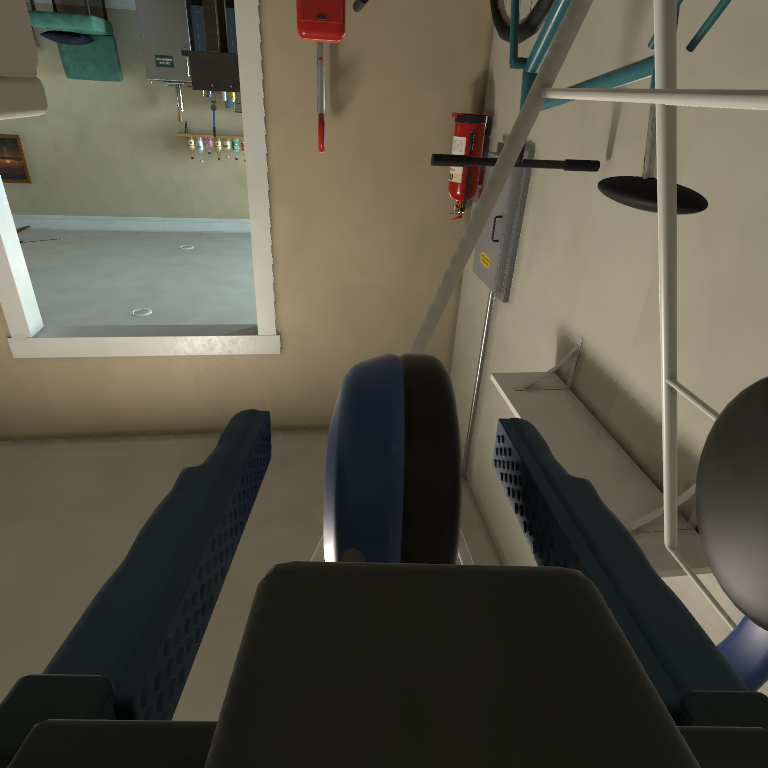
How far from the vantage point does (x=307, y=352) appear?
3.092 meters

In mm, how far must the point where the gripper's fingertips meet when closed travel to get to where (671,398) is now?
450

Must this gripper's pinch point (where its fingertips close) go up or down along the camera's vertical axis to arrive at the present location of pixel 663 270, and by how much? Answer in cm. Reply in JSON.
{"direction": "up", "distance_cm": 11.5}

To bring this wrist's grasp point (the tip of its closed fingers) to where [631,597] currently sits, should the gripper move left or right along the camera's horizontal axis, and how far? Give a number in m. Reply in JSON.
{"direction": "right", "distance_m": 0.043}

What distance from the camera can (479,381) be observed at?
8.896ft

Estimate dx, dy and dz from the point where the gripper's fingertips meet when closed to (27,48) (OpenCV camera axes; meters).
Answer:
(-0.204, -0.209, 0.133)

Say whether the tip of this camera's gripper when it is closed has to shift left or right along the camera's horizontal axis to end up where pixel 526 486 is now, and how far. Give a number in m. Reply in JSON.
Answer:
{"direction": "right", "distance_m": 0.037}

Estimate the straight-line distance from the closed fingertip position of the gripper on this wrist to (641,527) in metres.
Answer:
1.258

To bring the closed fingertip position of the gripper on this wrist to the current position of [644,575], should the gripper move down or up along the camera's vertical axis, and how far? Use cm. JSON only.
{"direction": "down", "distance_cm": 1.8}

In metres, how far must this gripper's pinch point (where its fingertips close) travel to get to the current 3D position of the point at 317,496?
2.733

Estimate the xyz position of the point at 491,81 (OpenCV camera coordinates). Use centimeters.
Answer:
(50.6, -142.3, 247.1)

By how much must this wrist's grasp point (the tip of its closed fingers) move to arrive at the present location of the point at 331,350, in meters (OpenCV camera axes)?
(-0.311, -0.215, 2.939)

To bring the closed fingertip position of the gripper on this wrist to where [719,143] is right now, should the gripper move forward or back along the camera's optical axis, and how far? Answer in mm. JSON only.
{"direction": "forward", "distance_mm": 969}

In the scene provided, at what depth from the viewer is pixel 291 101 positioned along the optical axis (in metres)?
2.451

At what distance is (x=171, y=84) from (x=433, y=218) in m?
5.729

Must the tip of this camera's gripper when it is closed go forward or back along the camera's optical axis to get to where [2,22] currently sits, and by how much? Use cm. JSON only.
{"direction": "forward", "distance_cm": 10.8}

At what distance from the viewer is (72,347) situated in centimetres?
285.7

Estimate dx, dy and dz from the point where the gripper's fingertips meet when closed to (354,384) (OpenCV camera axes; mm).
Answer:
(-7, -17, -36)

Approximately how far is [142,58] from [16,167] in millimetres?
2224

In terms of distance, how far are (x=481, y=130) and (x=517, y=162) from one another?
1103 millimetres
